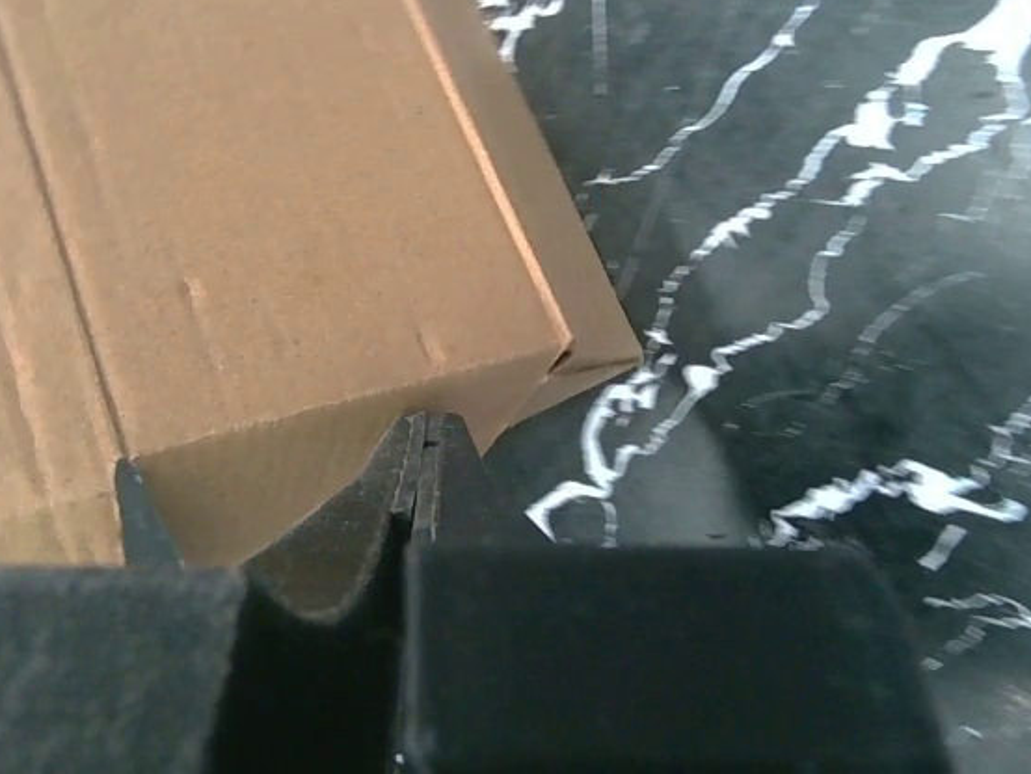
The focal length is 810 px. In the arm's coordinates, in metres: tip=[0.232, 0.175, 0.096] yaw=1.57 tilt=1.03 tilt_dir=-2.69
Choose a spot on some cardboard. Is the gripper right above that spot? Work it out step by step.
Cardboard: pixel (123, 201)
Where the gripper would land: (612, 402)
Offset right in the picture ≈ -0.051 m
Offset up in the picture ≈ 0.043 m
Picture right, in the arm's axes = (cos(yaw), sin(yaw)) = (cos(1.57), sin(1.57)) = (0.001, 1.000)
Picture up, in the arm's axes = (-sin(yaw), cos(yaw)) = (-1.000, 0.001)
Move = offset right × picture right + offset up × picture up = -0.051 × (0.001, 1.000) + 0.043 × (-1.000, 0.001) = (-0.043, -0.051) m
Goal = tip + move = (0.232, 0.175) + (-0.043, -0.051) = (0.189, 0.124) m
Distance to move = √((-0.043)² + (-0.051)²) = 0.067 m
Lined up (within 0.02 m)? 0.067 ≥ 0.02, so no
